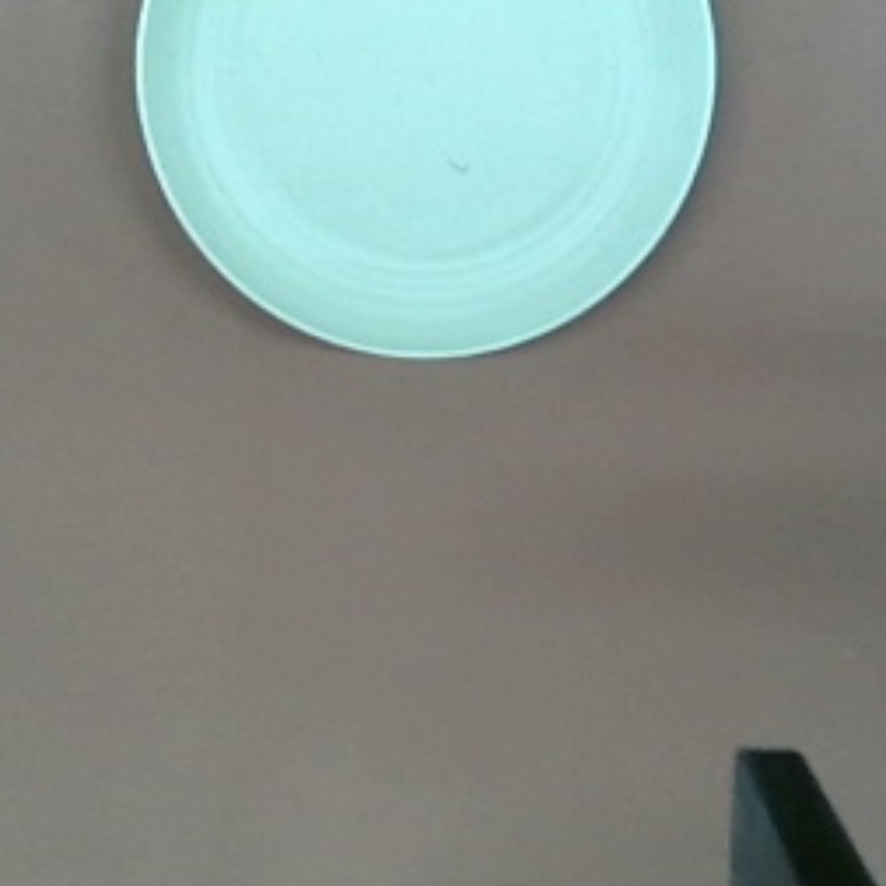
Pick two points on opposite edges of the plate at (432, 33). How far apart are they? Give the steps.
Physical size ≈ 22.6 cm
Opposite edges: (138, 64), (712, 64)
Size in pixels = 712 - 138 = 574 px
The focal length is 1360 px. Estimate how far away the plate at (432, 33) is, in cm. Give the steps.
Depth = focal length × physical size / size in pixels = 1360 × 22.6 / 574 = 53.5 cm
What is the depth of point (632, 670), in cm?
59.7
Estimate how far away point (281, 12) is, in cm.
54.0
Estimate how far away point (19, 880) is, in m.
0.614
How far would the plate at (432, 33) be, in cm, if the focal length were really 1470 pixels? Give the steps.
Depth = focal length × physical size / size in pixels = 1470 × 22.6 / 574 = 57.9 cm
